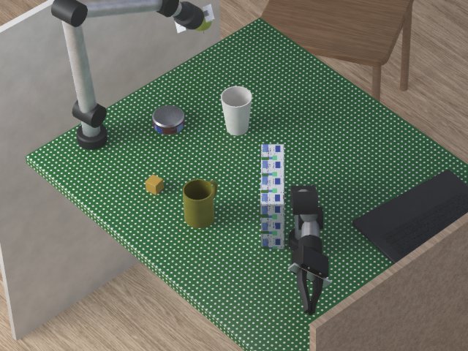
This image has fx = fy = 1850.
### Tell me the distance between the camera and the mug at pixel (199,202).
Options: 2.13 meters | 4.57 meters
4.57 meters

### Find the depth of the can at pixel (168,120).
Options: 2.57 meters | 4.87 meters | 0.72 meters | 1.36 meters
4.87 meters

### Between the laptop at pixel (414,216) and the mug at pixel (199,202), how far is it?
Options: 1.04 meters | 0.54 meters
0.54 meters

### Compute the depth of point (169,12) in camera coordinates.
Options: 4.82 meters | 8.66 meters
4.82 meters

### how far apart the can at pixel (168,120) and the block at pixel (154,184)
Options: 0.24 meters | 0.78 meters | 1.41 meters | 0.43 meters
0.24 meters

### Give the 3D distance separating point (169,12) and point (136,87).
Options: 0.54 meters | 0.11 meters | 1.17 meters | 0.25 meters
0.54 meters

### please estimate depth for point (252,47)
Options: 10.57 meters | 5.12 meters | 7.35 meters
5.12 meters

